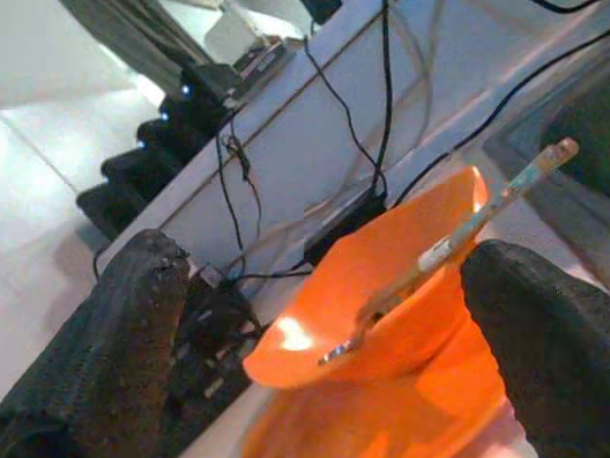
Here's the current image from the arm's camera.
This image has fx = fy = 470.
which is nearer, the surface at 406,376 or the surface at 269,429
surface at 406,376
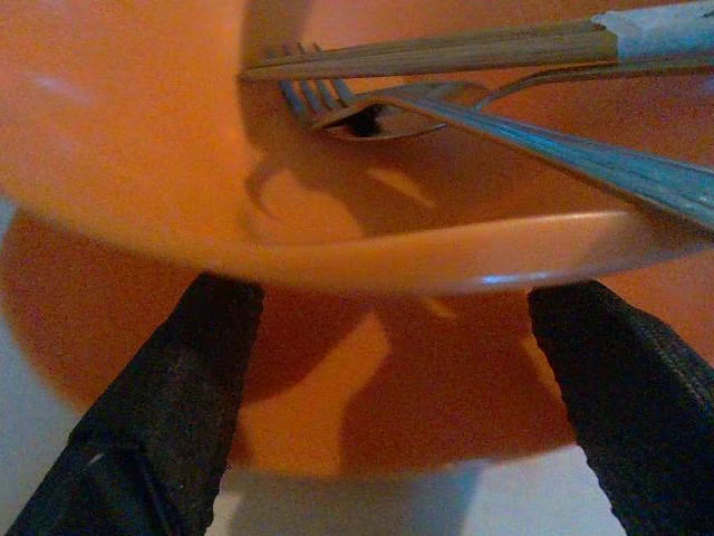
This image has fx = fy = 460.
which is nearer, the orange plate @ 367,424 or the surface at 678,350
surface at 678,350
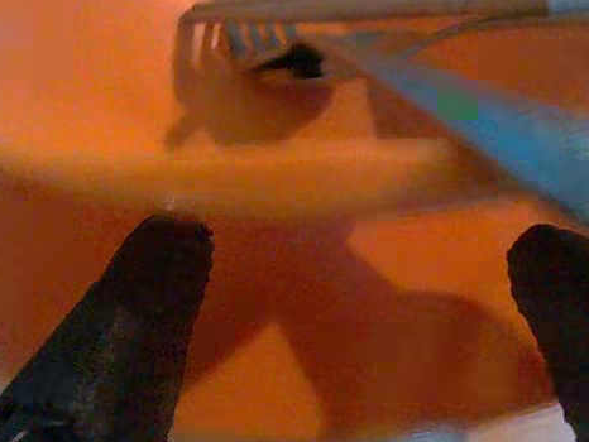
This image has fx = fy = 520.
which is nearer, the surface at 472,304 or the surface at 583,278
surface at 583,278
